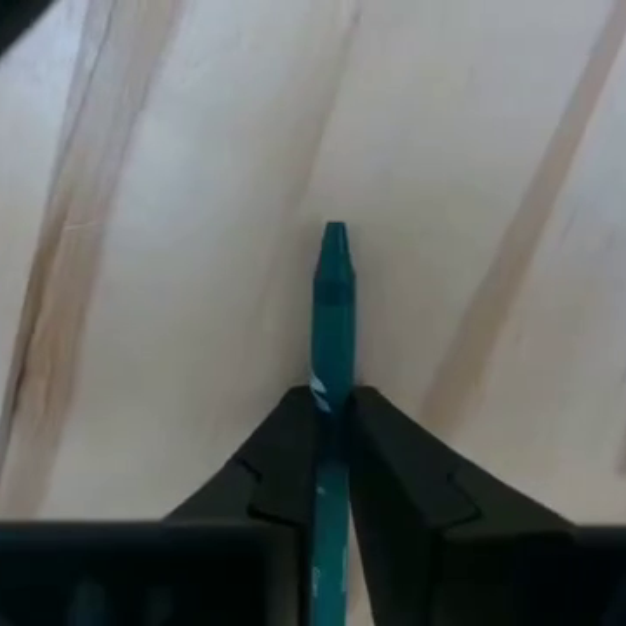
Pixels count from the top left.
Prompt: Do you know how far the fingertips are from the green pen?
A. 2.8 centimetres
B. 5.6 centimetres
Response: A

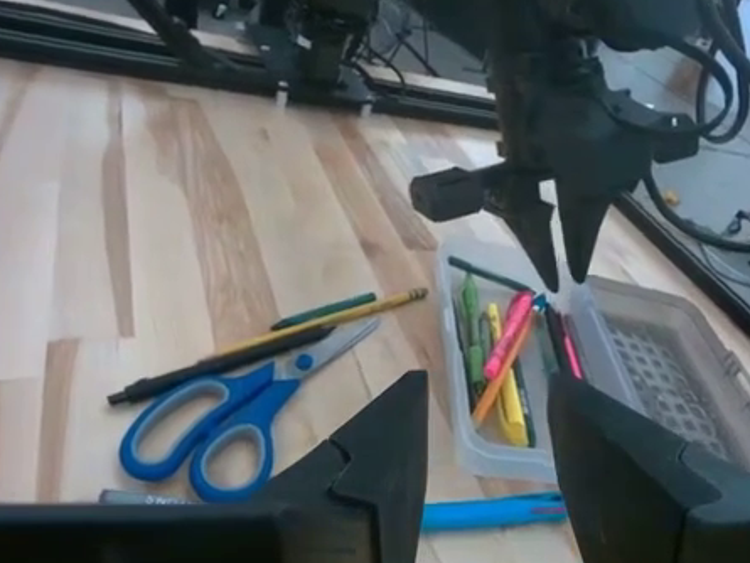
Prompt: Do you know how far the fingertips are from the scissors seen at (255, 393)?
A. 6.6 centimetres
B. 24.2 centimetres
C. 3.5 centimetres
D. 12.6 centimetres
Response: B

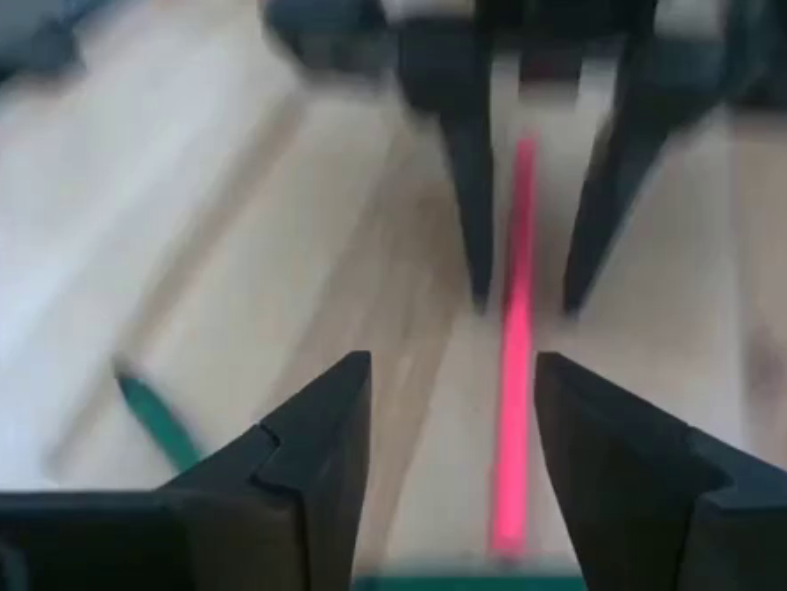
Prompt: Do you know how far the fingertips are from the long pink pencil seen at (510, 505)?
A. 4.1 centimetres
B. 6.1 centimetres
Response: B

